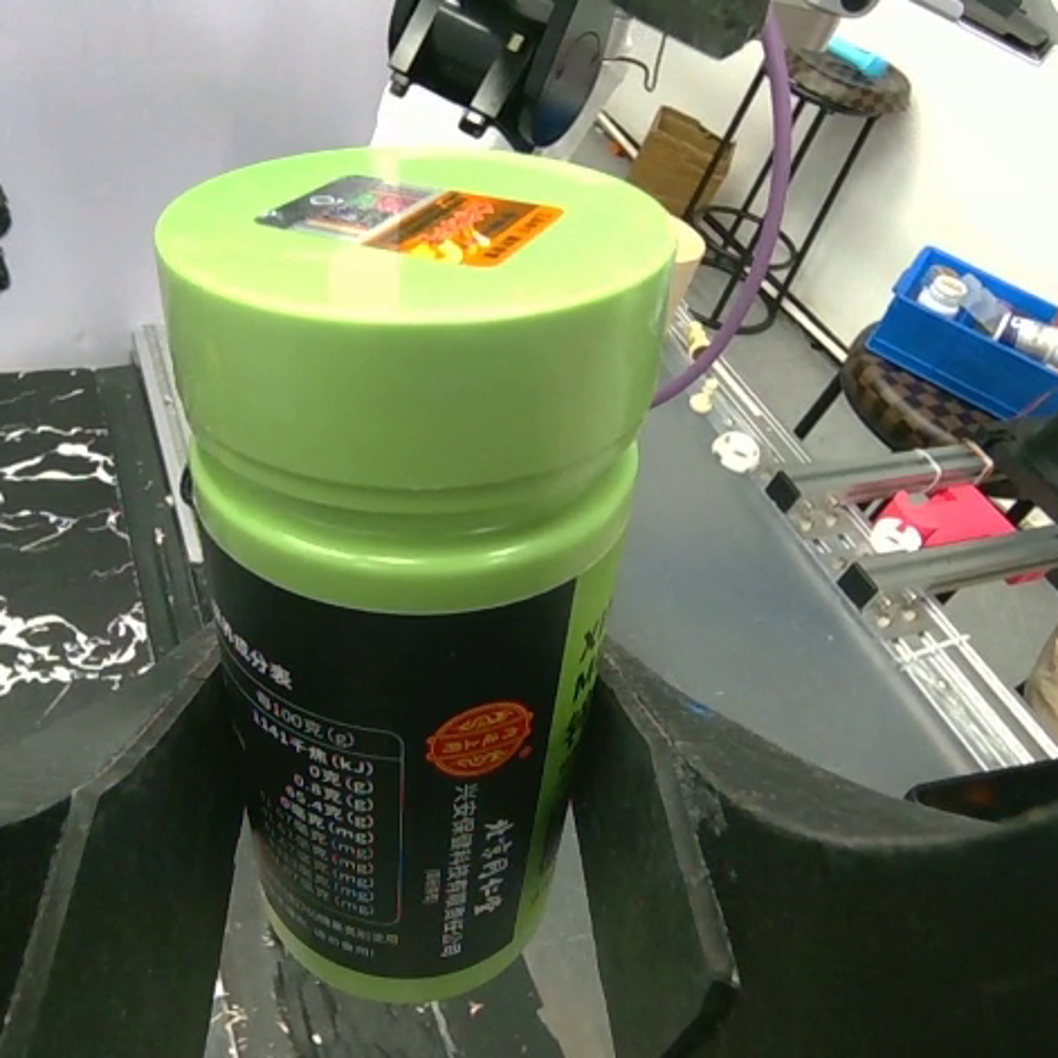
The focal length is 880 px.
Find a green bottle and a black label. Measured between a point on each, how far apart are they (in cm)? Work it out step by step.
Green bottle: at (418, 333), depth ≈ 6.5 cm
Black label: at (394, 733), depth ≈ 9.2 cm
Offset across the image ≈ 3.6 cm
Depth offset = 9.2 - 6.5 = 2.7 cm
Distance = √(offset across the image² + depth offset²) = √(3.6² + 2.7²) = 4.5 cm
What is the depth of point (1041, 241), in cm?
200.1
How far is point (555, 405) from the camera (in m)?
0.071
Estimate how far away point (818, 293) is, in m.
2.542
